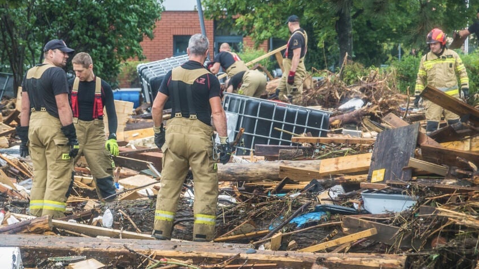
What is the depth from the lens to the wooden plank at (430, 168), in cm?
1199.2
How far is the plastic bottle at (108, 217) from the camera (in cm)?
1258.6
